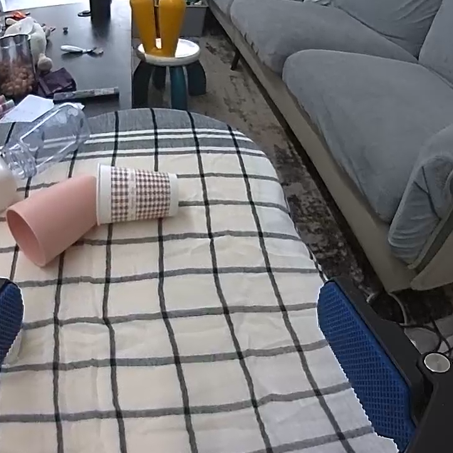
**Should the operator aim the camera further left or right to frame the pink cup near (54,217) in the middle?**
Left

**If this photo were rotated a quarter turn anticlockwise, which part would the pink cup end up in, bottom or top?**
Bottom

